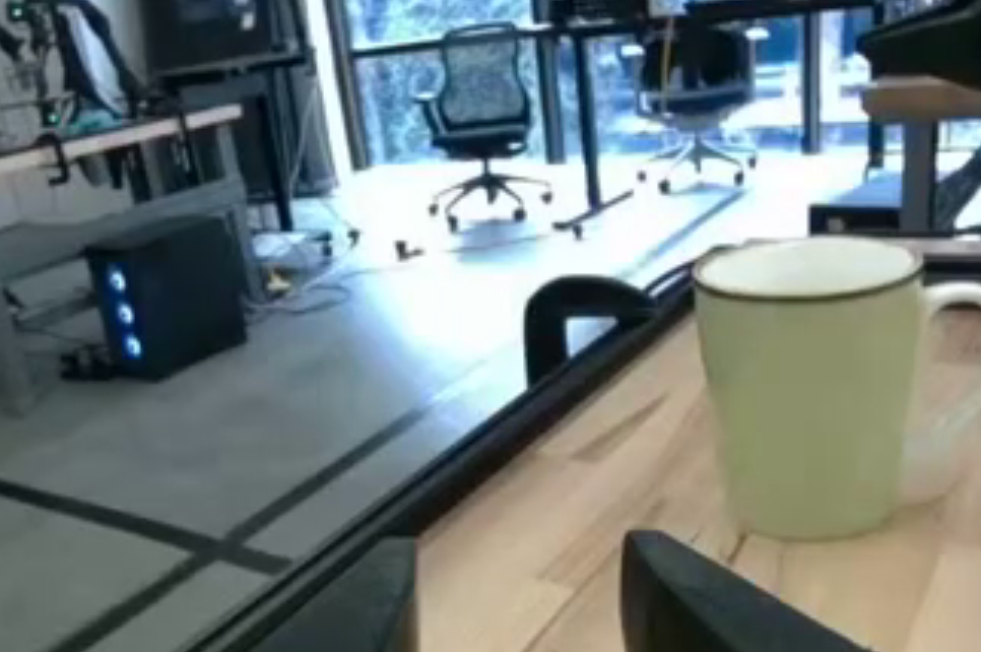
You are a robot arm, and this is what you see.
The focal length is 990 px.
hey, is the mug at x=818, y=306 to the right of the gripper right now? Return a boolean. True
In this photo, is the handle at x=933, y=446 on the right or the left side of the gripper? Right.
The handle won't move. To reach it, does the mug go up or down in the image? Down.
